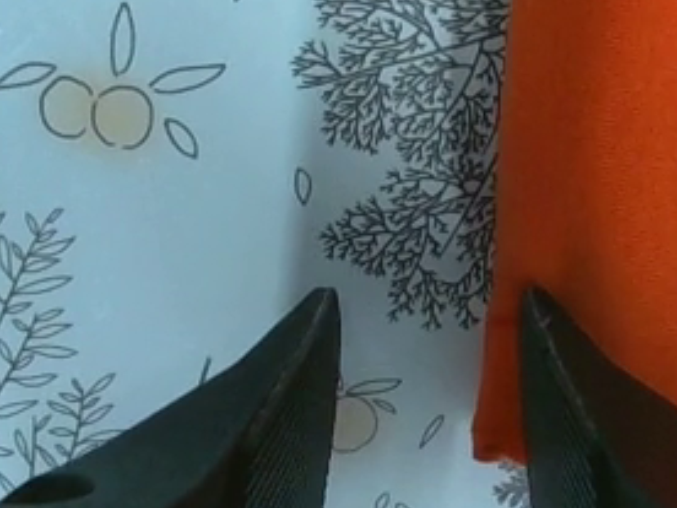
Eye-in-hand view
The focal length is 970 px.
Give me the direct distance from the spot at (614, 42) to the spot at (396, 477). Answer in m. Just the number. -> 0.080
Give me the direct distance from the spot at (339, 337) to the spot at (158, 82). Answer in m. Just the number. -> 0.046
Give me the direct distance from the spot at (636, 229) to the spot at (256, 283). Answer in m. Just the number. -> 0.060
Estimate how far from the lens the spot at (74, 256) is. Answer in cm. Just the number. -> 15.2
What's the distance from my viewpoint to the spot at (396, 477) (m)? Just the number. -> 0.165
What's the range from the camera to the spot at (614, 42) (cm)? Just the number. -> 13.7
